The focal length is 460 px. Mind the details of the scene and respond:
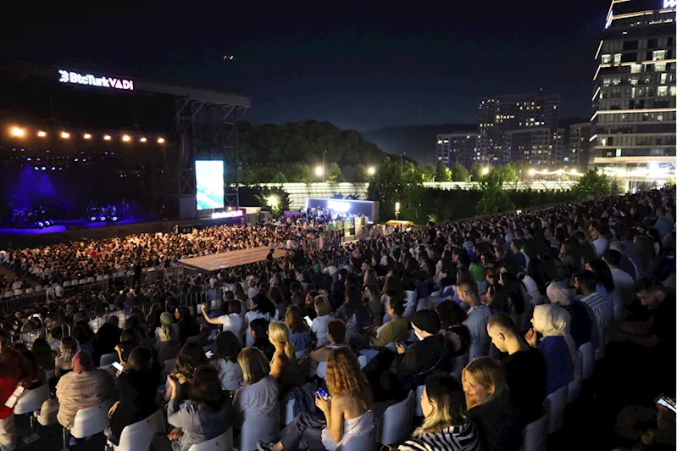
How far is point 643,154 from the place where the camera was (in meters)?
64.8

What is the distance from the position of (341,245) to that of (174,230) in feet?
36.8

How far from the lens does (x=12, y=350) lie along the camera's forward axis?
4.08m

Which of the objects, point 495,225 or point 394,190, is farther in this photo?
point 394,190

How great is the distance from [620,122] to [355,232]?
5833 cm

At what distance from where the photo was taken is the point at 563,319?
130 inches

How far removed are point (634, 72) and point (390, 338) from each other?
251ft

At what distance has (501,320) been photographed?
10.3ft

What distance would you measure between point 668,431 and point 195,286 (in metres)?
9.24

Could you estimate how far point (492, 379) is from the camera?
2518 mm

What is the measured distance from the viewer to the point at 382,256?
10.1 m

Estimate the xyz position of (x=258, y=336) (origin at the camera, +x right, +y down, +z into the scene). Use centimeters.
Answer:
(-76, 104, 435)

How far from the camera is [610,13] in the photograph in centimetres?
7181

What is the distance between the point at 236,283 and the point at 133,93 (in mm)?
21446

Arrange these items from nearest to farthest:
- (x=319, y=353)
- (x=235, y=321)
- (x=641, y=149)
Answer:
(x=319, y=353) < (x=235, y=321) < (x=641, y=149)

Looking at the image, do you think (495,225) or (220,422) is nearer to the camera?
(220,422)

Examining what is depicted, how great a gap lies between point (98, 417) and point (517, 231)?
26.9ft

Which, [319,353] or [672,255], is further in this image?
[672,255]

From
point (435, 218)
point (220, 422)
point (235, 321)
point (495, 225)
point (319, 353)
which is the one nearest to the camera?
point (220, 422)

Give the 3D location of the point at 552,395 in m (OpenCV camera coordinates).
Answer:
(1.49, 1.18, 3.23)

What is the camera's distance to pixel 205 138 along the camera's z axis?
33156 millimetres

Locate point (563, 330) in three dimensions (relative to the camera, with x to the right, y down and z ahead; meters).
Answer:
(1.60, 0.75, 3.30)

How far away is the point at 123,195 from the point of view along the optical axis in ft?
95.2
